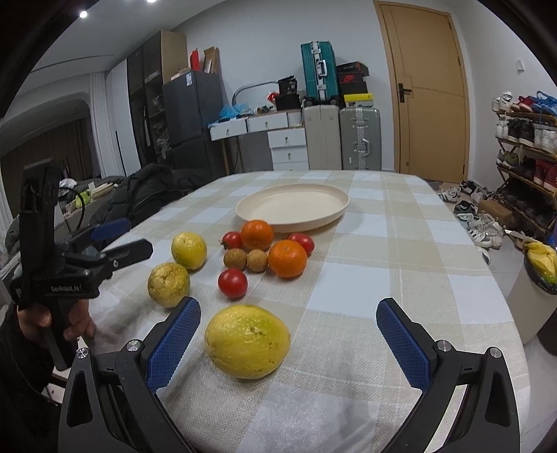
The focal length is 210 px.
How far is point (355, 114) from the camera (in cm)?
181.0
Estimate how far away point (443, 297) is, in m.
0.20
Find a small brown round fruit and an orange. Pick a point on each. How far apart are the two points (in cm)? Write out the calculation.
Small brown round fruit: at (258, 261), depth ≈ 26.5 cm
Orange: at (287, 255), depth ≈ 24.6 cm
Gap in the image plane ≈ 3.8 cm
Depth gap = 26.5 - 24.6 = 1.9 cm
Straight-line distance = sqrt(gap in the image plane^2 + depth gap^2) = sqrt(3.8^2 + 1.9^2) = 4.2 cm
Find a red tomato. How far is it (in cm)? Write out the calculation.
Location: (233, 282)
Opposite edges: (232, 268), (232, 298)
Size in pixels = 298 - 268 = 30 px
Actual size ≈ 3.3 cm
Distance = focal length * actual size / size in pixels = 210 * 3.3 / 30 = 23.1 cm
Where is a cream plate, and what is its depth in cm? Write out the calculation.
Location: (292, 208)
Opposite edges: (237, 213), (348, 203)
Size in pixels = sqrt((348 - 237)^2 + (213 - 203)^2) = 111 px
Actual size ≈ 22.3 cm
Distance = focal length * actual size / size in pixels = 210 * 22.3 / 111 = 42.2 cm
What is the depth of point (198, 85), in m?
2.19
